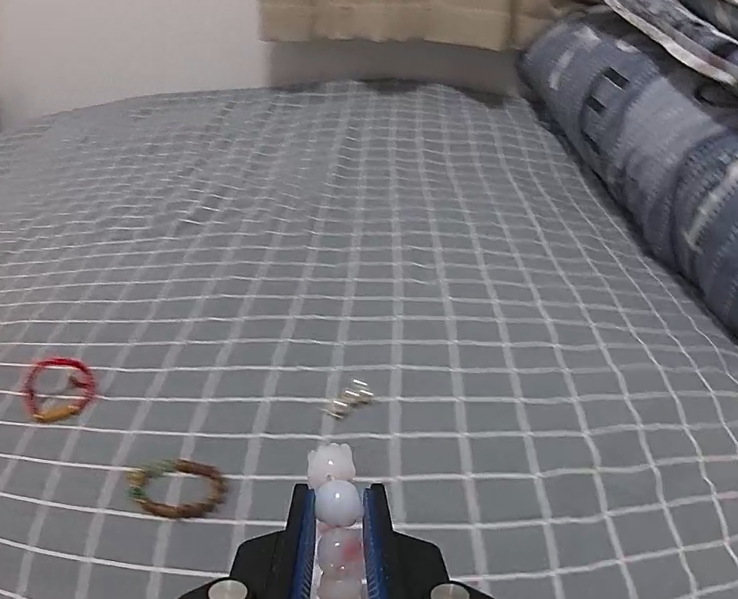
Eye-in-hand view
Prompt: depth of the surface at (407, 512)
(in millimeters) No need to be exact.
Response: 289

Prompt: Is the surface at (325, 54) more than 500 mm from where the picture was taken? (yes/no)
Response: yes

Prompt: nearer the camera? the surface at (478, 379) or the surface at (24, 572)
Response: surface at (24, 572)

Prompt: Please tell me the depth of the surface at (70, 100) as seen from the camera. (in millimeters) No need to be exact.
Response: 1076

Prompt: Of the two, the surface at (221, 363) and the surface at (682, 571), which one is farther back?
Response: surface at (221, 363)

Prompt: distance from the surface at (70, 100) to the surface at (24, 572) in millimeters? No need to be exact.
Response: 1270

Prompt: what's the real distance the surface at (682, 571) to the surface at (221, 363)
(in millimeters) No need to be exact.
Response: 399

